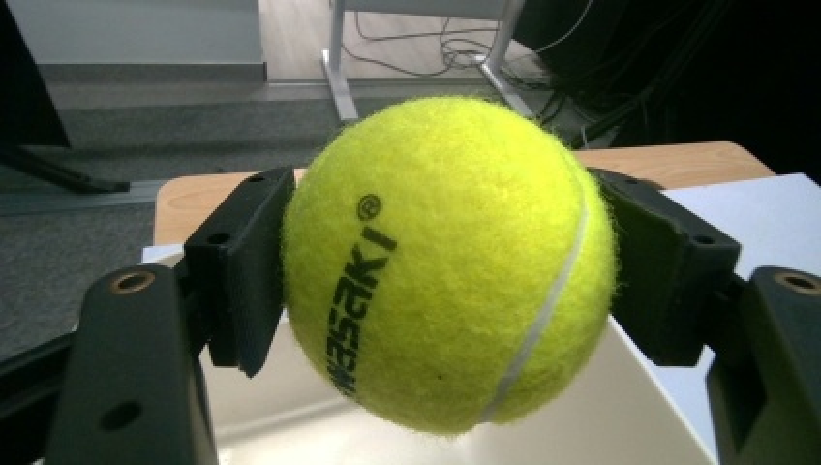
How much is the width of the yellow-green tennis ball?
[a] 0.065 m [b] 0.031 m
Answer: a
